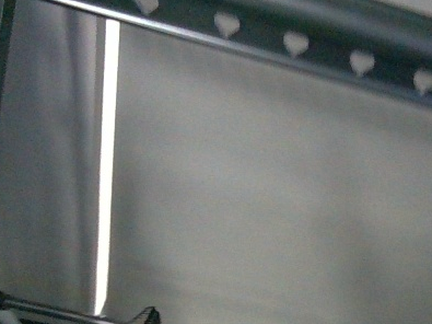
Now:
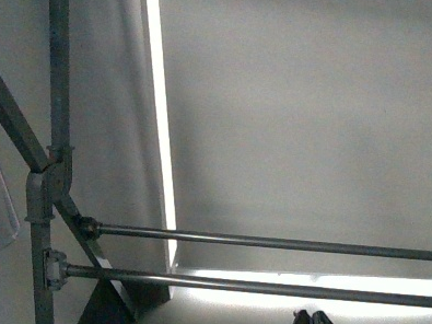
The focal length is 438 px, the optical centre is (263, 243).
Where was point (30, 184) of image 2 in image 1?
out of view
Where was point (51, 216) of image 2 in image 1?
out of view
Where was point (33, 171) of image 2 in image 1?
out of view
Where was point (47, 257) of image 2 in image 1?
out of view
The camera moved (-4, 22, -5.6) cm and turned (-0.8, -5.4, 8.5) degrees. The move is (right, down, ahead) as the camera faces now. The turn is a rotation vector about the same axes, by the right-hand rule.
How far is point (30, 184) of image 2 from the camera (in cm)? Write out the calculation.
Match in image 1: out of view, so can't triangulate
Depth by eye ~ 84.1 cm
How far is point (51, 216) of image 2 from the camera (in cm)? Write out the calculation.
Match in image 1: out of view, so can't triangulate
Depth by eye ~ 89.2 cm
